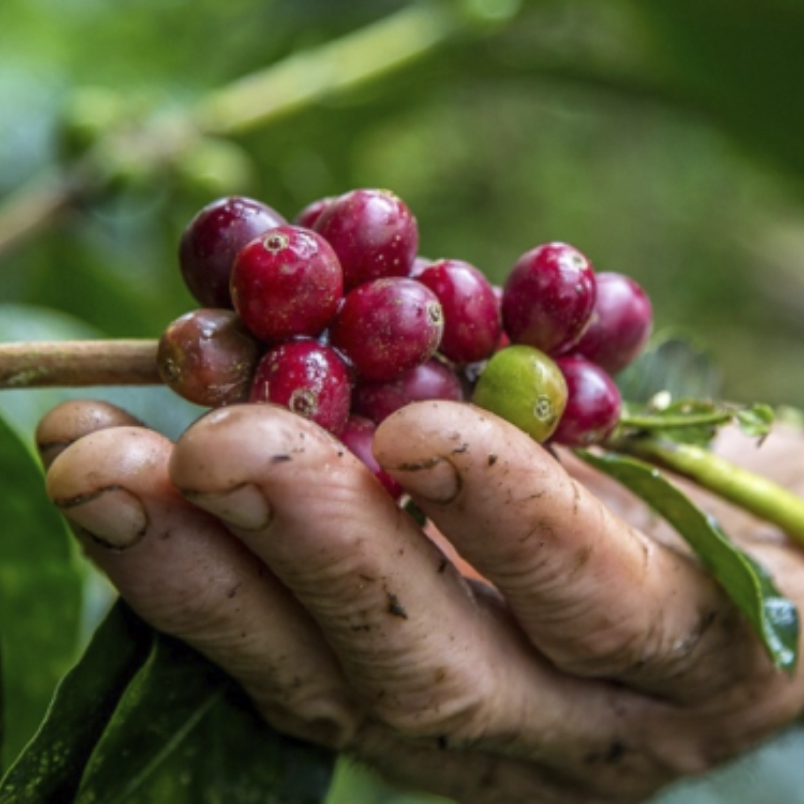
**Question:** Check whether the width of the coffee cherry @ column 286, row 284 is under 3 centimetres.
**Answer:** yes

**Question:** how long is the cluster of coffee cherries @ column 395, row 322
(Unit: cm) Write numbers in words.
**Answer:** six centimetres

**Question:** Report the depth value at the coffee cherry @ column 286, row 284. (Unit: cm) Write numbers in words.
**Answer:** twenty-one centimetres

